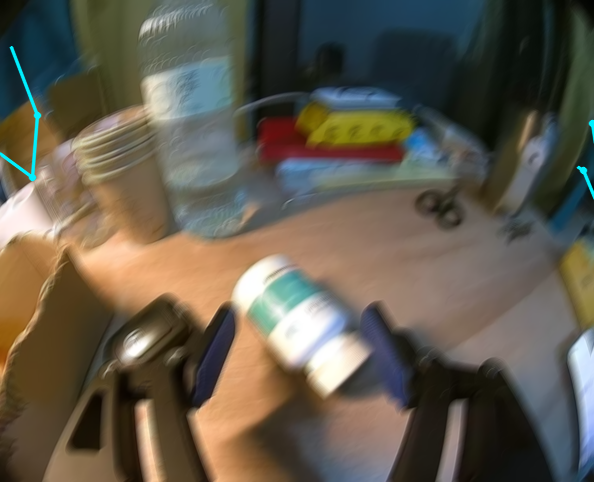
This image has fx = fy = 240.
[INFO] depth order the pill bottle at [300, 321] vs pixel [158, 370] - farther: The pill bottle at [300, 321]
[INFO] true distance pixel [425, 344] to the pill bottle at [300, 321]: 9.4 centimeters
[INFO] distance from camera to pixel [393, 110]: 24.2 centimeters
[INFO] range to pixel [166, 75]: 10.0 centimeters
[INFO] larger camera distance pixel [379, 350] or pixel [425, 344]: Pixel [425, 344]
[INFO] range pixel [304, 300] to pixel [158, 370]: 7.3 centimeters
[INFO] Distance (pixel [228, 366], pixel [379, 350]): 8.8 centimeters
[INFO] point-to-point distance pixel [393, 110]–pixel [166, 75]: 24.4 centimeters
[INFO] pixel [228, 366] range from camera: 12.5 centimeters
